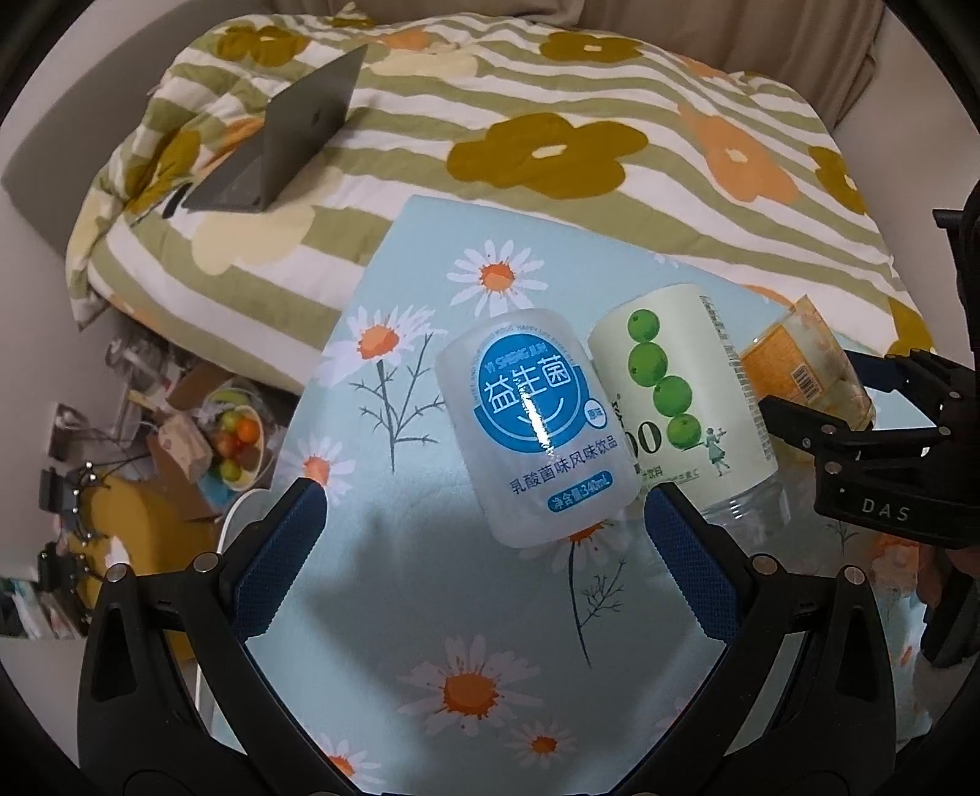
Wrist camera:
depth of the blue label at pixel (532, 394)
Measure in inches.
Approximately 4.7in.
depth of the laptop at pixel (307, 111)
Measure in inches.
Approximately 16.7in.
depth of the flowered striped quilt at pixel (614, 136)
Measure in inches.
Approximately 19.3in.
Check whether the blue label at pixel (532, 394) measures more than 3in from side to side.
No.
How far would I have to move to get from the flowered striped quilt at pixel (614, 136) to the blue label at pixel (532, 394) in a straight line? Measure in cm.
About 56.7cm.
